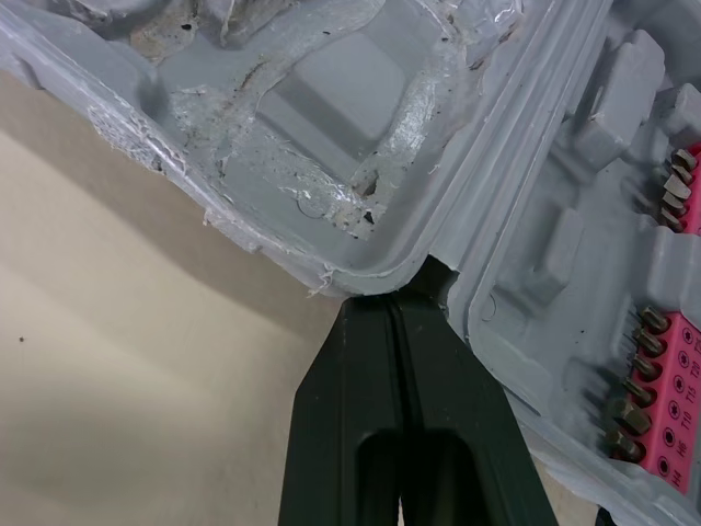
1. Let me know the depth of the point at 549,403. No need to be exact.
around 111 mm
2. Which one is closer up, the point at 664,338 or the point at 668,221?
the point at 664,338
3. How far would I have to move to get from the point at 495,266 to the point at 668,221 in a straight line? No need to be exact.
around 88 mm
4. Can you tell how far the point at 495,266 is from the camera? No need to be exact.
around 97 mm
